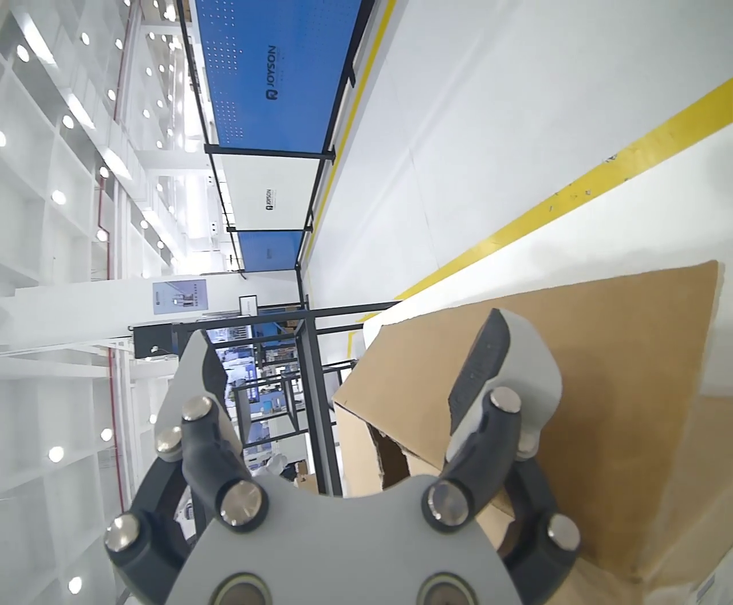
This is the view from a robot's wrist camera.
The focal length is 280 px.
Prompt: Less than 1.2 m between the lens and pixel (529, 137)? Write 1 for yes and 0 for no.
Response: 1

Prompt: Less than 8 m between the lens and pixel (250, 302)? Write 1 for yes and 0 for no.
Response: 1

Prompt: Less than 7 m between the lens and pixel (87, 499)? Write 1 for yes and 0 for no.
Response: 1

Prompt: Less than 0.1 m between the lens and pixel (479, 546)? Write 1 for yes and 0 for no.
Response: 1

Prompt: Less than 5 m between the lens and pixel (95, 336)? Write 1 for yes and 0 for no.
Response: 1

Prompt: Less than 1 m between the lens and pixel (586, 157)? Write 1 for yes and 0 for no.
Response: 1

